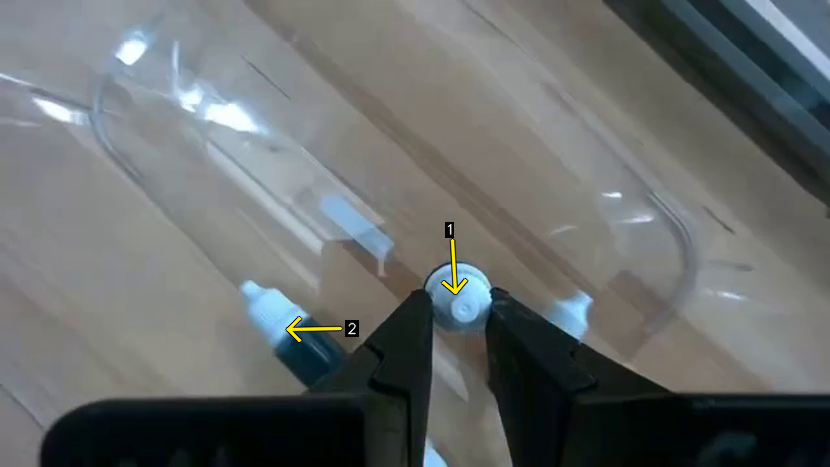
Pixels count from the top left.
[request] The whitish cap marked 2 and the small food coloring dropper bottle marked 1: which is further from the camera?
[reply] the whitish cap
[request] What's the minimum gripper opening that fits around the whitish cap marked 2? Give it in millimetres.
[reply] ~14mm
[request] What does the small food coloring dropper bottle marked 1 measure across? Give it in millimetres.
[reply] ~14mm
